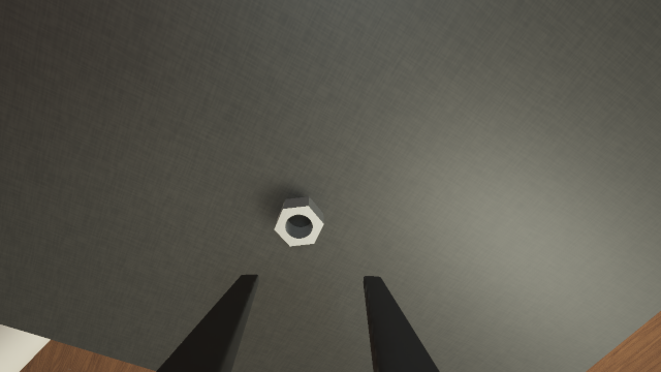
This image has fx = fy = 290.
point column 242, row 367 depth value = 0.294 meters.
range to the nut near column 295, row 231 = 0.228 meters.
depth excess of point column 492, row 342 over point column 69, row 278 = 0.048 meters.
